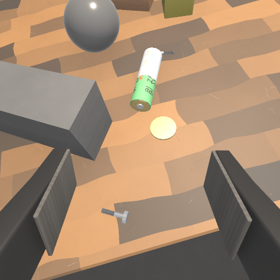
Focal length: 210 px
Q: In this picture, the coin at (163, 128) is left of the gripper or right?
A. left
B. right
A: B
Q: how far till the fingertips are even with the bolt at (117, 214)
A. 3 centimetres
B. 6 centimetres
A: A
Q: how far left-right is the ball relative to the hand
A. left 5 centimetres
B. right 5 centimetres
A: A
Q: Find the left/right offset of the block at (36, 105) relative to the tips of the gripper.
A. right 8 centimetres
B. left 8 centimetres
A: B
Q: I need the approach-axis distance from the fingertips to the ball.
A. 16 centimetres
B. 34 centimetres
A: A
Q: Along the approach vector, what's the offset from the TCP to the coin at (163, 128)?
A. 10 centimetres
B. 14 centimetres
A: A
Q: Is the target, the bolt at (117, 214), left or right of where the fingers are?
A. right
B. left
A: B
